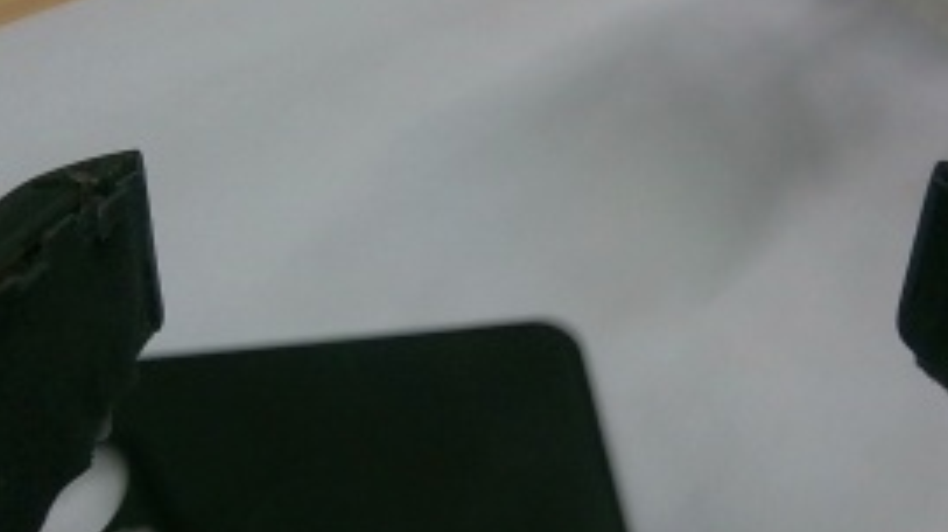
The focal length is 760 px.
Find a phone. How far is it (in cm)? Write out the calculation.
Position in the image: (383, 456)
Opposite edges: (124, 449), (603, 449)
Span in the image = 603 - 124 = 479 px
Real span ≈ 11.9 cm
Distance from the camera = focal length · real span / span in the image = 760 · 11.9 / 479 = 18.9 cm
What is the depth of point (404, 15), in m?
0.355
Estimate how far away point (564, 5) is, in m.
0.358
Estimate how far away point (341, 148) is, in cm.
28.6
